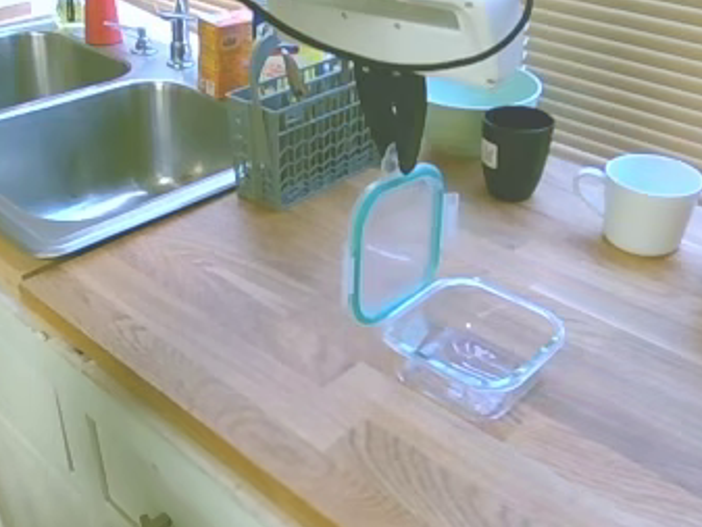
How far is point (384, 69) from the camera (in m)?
0.602
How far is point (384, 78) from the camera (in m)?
0.606
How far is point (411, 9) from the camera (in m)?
0.547
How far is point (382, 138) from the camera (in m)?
0.643
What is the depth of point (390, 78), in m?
0.600
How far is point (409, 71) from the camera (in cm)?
58.6
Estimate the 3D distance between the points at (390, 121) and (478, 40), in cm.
12.2
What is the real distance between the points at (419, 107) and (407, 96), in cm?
2.1
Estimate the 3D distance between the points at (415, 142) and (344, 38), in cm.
10.0
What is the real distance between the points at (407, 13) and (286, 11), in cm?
11.0
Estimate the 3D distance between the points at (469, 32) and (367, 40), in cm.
8.6
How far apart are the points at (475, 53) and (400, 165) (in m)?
0.139
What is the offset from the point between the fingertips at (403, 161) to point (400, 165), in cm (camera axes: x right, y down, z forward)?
-0.2, 0.4, -1.1
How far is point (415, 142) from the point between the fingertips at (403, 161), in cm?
2.4
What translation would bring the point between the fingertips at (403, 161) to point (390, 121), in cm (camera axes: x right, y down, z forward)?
-1.2, -2.8, -2.9
